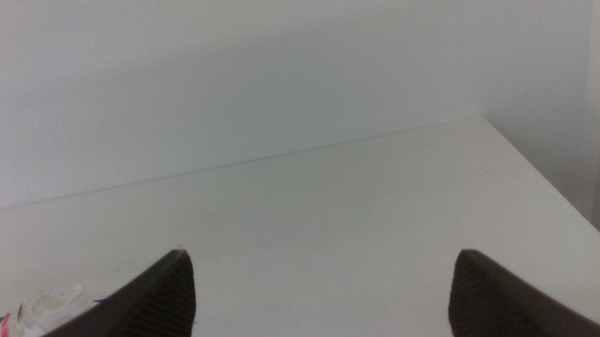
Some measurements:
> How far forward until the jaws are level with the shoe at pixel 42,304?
0.222 meters
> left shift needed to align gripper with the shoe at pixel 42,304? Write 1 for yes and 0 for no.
1
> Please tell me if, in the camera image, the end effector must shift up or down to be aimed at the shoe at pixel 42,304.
down
